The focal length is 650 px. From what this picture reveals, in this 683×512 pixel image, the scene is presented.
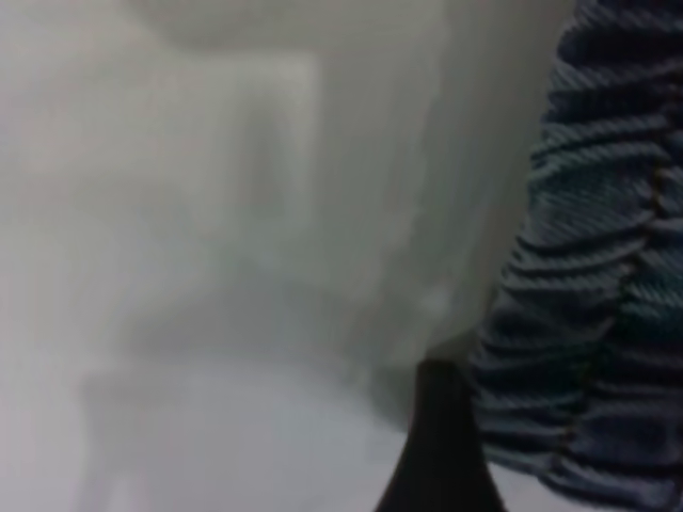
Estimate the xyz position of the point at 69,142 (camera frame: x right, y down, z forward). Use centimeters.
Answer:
(-4.4, -1.9, 10.4)

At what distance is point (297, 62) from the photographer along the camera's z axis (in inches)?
4.02

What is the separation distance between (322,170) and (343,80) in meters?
0.015

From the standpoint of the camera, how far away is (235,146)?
0.348 feet

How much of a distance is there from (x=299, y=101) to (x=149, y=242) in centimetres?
3.5

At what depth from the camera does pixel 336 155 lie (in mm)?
108

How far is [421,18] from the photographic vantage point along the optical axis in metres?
0.102

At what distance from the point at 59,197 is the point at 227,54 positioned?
36mm

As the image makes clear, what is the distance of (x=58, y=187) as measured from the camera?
4.18 inches

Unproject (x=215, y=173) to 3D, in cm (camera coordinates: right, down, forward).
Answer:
(-2.2, -1.5, 10.7)

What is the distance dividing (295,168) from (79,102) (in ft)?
0.113

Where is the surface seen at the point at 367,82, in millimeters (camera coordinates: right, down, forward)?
(3, -29, 104)

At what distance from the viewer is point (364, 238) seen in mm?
115

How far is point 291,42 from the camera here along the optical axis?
0.332 ft

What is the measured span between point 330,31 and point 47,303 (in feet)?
0.220

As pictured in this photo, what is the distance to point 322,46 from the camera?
0.102m

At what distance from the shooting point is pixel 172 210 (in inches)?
4.30

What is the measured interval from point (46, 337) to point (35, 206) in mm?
25
